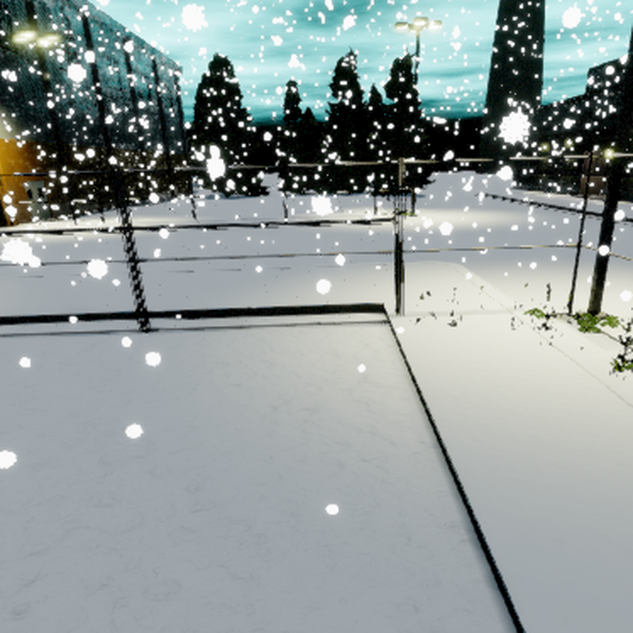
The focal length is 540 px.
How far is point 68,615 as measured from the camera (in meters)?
3.78

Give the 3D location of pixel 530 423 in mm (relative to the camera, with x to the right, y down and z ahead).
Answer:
(2525, 1279, 6138)

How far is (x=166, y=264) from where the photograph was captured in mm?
20589

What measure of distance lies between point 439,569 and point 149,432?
4142 millimetres

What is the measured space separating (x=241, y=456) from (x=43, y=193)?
134 feet

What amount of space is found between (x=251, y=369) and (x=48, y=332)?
5329 millimetres

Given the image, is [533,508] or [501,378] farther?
[501,378]

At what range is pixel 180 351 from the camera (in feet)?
32.9

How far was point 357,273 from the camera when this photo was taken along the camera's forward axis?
52.5 ft

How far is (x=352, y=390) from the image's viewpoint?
781 centimetres

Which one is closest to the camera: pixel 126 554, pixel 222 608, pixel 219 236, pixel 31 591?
pixel 222 608

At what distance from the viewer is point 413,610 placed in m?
3.63

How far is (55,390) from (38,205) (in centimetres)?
3625

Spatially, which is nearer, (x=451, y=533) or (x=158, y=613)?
(x=158, y=613)

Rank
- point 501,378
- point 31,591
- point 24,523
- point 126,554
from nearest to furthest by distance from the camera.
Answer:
point 31,591, point 126,554, point 24,523, point 501,378

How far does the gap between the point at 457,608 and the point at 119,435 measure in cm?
470

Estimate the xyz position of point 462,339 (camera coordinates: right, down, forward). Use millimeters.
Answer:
(2583, 446, 9452)

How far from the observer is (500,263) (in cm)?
1830

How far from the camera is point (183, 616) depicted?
3696 millimetres

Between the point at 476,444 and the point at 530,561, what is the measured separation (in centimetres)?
194

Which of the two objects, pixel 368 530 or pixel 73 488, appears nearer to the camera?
pixel 368 530

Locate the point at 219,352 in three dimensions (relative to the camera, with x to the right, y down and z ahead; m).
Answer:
(-1.72, 0.71, 9.80)

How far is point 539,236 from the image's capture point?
80.7 ft
